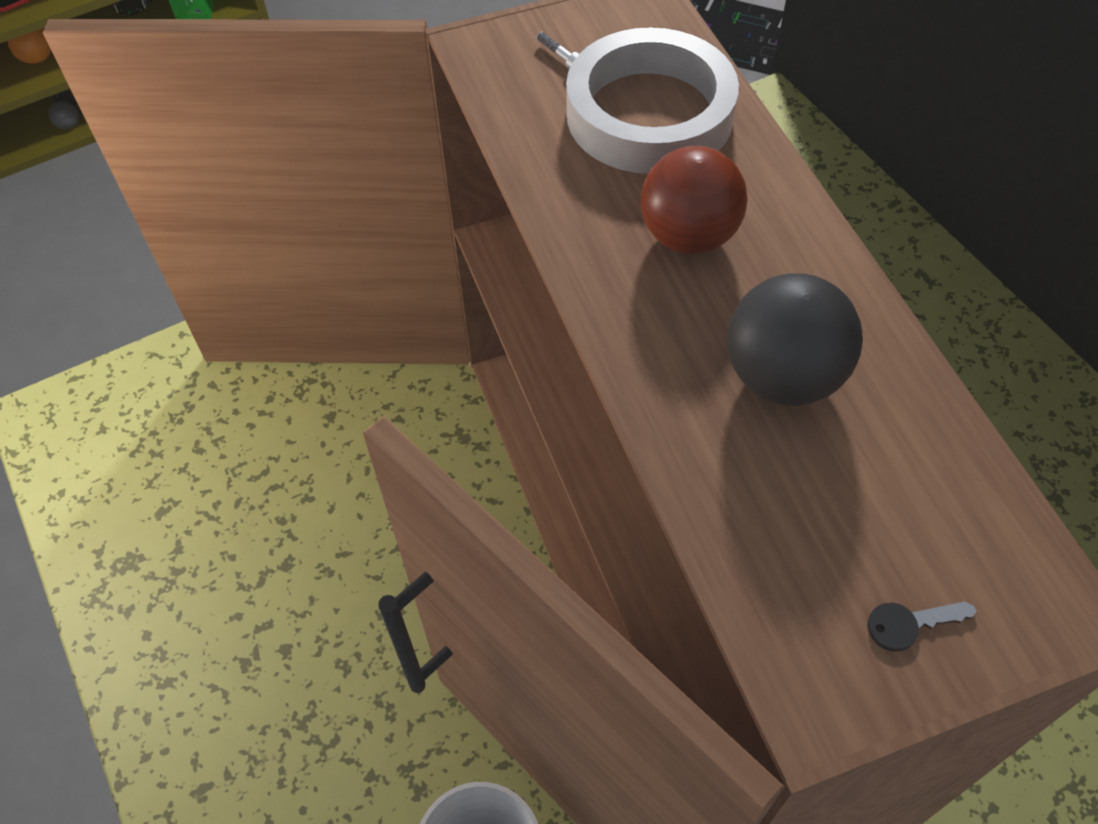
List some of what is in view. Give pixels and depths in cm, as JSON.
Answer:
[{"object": "key", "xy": [909, 623], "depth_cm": 46.0}, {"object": "ball", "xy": [794, 339], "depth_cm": 47.8}]

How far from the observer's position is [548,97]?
0.654 metres

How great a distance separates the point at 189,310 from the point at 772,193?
1.856ft

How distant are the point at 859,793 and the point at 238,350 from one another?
0.706m

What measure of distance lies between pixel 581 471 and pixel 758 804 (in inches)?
12.86

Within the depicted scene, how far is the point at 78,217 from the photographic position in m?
2.074

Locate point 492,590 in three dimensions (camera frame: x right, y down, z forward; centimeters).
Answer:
(-2.8, 8.9, 52.5)

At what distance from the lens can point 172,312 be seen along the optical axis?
1.939m

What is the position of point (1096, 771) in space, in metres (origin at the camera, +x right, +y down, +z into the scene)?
(0.412, 0.270, 0.792)

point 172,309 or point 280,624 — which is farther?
point 172,309

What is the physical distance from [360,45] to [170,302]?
1.379m

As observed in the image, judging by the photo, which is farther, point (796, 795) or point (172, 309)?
point (172, 309)

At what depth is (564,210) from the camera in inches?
23.69

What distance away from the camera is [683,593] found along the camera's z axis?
0.671 meters

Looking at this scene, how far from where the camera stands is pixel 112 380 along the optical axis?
1.004 metres

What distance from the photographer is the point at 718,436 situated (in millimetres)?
517

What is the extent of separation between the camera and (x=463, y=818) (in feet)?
2.379

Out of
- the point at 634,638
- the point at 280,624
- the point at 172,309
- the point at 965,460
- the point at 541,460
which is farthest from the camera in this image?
the point at 172,309
